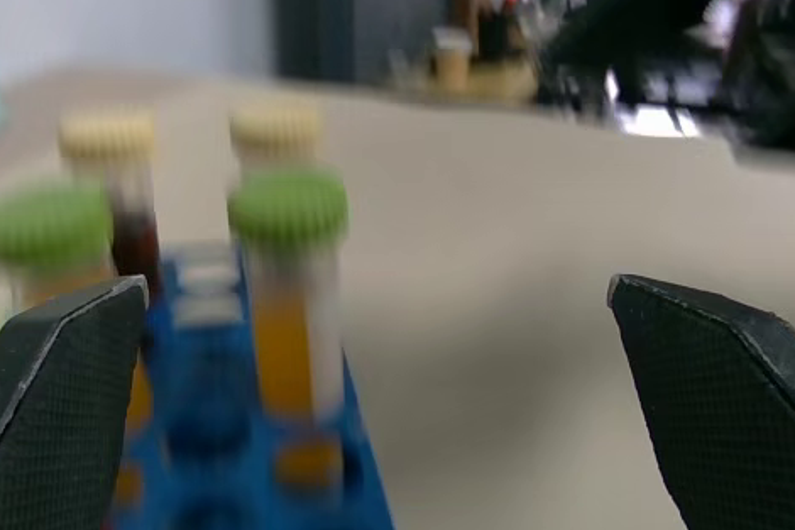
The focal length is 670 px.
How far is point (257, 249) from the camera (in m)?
0.18
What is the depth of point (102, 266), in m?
0.18
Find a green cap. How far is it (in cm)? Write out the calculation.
Position in the image: (285, 212)
Edge pixels: (229, 218), (348, 203)
Size in pixels = sqrt((348 - 229)^2 + (218 - 203)^2) = 120 px
Physical size ≈ 3.2 cm
Distance from the camera = focal length * physical size / size in pixels = 670 * 3.2 / 120 = 17.9 cm
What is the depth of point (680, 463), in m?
0.08
